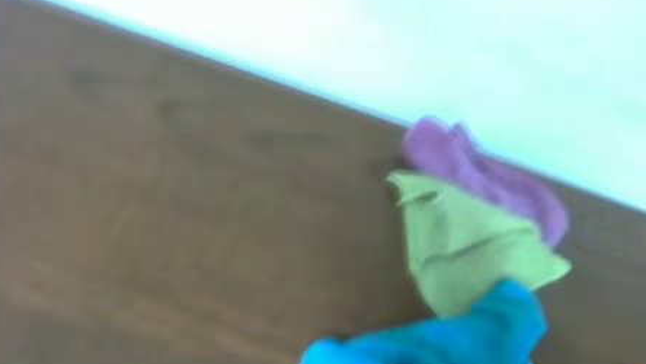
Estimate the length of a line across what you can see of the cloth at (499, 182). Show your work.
Actual size ≈ 21.0 cm
Endpoints: (410, 131), (567, 222)
Size in pixels = √((567 - 410)² + (222 - 131)²) = 181 px
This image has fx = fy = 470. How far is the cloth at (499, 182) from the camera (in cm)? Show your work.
Distance = focal length × actual size / size in pixels = 470 × 21.0 / 181 = 54.5 cm
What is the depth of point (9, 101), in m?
0.46
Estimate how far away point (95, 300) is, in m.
0.39
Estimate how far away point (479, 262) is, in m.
0.47
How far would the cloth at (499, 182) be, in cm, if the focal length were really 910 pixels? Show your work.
Distance = focal length × actual size / size in pixels = 910 × 21.0 / 181 = 105.6 cm
